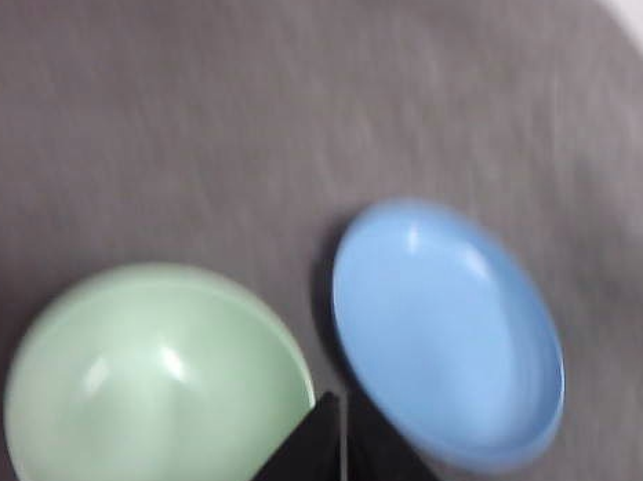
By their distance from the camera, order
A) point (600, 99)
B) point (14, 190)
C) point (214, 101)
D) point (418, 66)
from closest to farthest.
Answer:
point (14, 190) < point (214, 101) < point (418, 66) < point (600, 99)

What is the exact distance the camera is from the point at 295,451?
96mm

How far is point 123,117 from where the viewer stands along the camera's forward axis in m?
0.439

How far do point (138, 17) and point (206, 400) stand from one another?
1.030 feet

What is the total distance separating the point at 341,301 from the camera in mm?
420

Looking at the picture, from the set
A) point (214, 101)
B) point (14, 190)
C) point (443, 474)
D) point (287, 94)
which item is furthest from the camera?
point (287, 94)

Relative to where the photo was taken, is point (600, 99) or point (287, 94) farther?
point (600, 99)

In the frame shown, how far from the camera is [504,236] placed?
585 millimetres

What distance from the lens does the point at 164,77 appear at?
0.479 meters

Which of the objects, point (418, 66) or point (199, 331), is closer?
point (199, 331)

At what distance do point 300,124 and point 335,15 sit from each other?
18.1 cm

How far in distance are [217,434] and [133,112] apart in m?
0.234

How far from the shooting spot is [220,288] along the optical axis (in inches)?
13.39

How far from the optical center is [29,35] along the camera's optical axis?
1.440 ft

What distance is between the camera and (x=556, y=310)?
0.564m

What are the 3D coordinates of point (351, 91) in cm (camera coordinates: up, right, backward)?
(13.9, 2.8, -58.8)

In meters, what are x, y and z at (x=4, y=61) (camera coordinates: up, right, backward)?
(0.115, -0.203, -0.417)

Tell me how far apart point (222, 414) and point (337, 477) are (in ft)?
0.834

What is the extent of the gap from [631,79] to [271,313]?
2.709ft

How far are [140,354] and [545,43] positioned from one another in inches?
30.10

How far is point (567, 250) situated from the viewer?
624 millimetres

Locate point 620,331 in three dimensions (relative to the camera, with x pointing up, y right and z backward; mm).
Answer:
(-88, 288, -594)

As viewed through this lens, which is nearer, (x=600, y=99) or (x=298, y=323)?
(x=298, y=323)
